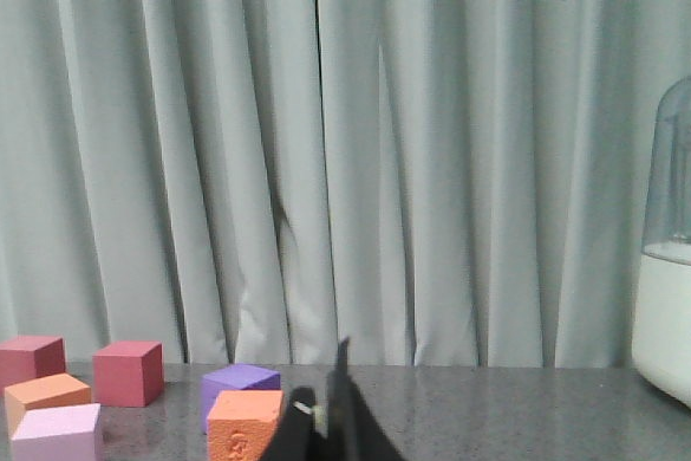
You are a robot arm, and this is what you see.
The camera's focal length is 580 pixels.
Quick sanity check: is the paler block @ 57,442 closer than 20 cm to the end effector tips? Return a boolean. false
